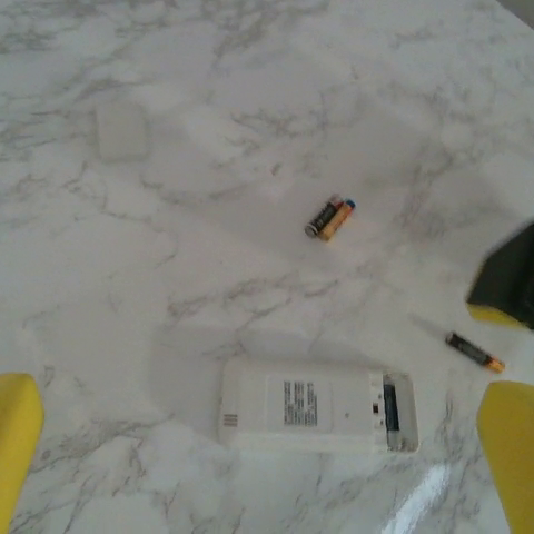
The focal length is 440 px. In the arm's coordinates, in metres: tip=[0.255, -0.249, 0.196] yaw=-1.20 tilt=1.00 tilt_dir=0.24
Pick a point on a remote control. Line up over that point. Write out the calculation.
Remote control: at (316, 403)
Going straight down, the gripper lands at: (199, 454)
Error right in the image ≈ 0.068 m
Error up in the image ≈ 0.029 m
Image right, in the arm's axes = (cos(yaw), sin(yaw)) = (cos(-1.20), sin(-1.20)) = (0.362, -0.932)
Image up, in the arm's axes = (-sin(yaw), cos(yaw)) = (0.932, 0.362)
Move = error right × image right + error up × image up = 0.068 × (0.362, -0.932) + 0.029 × (0.932, 0.362) = (0.052, -0.053) m
Target = tip + move = (0.255, -0.249) + (0.052, -0.053) = (0.307, -0.302) m
Distance to move = √(0.052² + (-0.053)²) = 0.074 m
Lined up before moving (within 0.02 m)? 0.074 ≥ 0.02, so no
